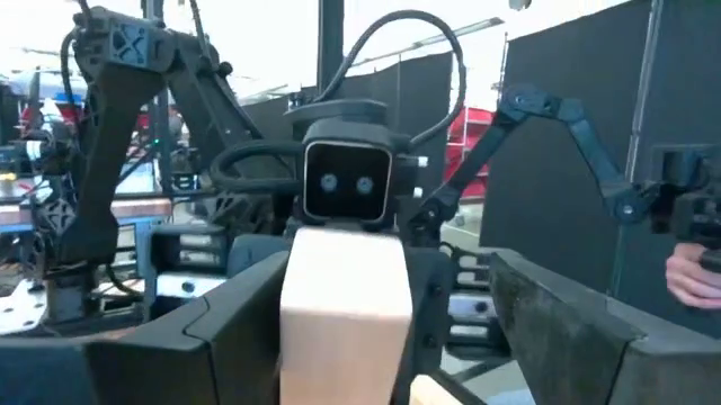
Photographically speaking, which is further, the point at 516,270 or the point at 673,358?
the point at 516,270

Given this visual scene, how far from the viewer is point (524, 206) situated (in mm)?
1712

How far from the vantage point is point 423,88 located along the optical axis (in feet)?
7.722

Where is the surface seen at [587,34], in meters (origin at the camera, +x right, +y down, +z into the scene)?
(0.841, -0.644, 1.354)

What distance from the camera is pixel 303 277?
8.6cm

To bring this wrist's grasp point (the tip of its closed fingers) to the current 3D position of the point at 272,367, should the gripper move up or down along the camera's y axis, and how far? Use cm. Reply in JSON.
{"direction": "down", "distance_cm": 2.2}

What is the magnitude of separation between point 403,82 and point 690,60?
1624mm

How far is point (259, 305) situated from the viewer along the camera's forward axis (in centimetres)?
8.1

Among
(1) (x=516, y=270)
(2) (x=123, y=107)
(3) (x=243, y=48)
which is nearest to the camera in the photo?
(1) (x=516, y=270)

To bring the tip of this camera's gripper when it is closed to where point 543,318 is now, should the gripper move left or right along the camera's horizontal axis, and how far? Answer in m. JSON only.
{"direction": "right", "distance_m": 0.031}

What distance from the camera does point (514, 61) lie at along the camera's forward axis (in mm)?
1611

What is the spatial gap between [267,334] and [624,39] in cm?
161.5

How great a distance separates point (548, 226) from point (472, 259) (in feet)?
5.300

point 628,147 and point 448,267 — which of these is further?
point 628,147

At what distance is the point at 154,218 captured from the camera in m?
1.411

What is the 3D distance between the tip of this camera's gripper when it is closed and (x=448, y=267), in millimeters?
64

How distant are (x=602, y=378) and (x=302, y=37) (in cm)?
369.7

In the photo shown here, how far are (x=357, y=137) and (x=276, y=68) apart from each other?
363.2 centimetres

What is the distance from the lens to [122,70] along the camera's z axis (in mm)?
358

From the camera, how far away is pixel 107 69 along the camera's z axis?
0.350 meters

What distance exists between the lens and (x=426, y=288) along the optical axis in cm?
16.2

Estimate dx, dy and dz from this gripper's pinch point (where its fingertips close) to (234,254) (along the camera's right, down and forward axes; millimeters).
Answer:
(-64, 1, 43)

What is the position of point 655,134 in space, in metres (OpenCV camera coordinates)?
(0.958, -0.235, 1.185)

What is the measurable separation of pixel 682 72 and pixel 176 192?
189.3 cm

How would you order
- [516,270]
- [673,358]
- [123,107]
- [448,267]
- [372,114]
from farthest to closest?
1. [123,107]
2. [372,114]
3. [448,267]
4. [516,270]
5. [673,358]

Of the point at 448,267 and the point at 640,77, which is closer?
the point at 448,267

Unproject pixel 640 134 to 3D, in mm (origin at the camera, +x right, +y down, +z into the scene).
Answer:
(938, -242, 1221)
